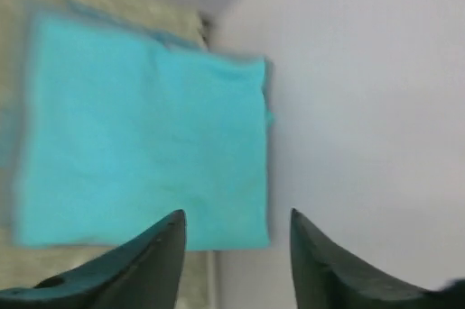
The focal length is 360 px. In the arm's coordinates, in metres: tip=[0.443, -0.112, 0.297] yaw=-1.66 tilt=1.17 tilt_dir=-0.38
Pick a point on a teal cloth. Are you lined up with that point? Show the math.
Teal cloth: at (146, 130)
Spot straight below the gripper: (118, 234)
Offset right in the picture ≈ 0.019 m
Offset up in the picture ≈ 0.100 m
Picture right, in the arm's axes = (cos(yaw), sin(yaw)) = (cos(-1.66), sin(-1.66)) = (-0.089, -0.996)
Picture up, in the arm's axes = (-sin(yaw), cos(yaw)) = (0.996, -0.089)
Move = offset right × picture right + offset up × picture up = 0.019 × (-0.089, -0.996) + 0.100 × (0.996, -0.089) = (0.098, -0.028) m
Target = tip + move = (0.443, -0.112) + (0.098, -0.028) = (0.541, -0.140) m
Distance to move = √(0.098² + (-0.028)²) = 0.102 m
Lined up (within 0.02 m)? 0.102 ≥ 0.02, so no
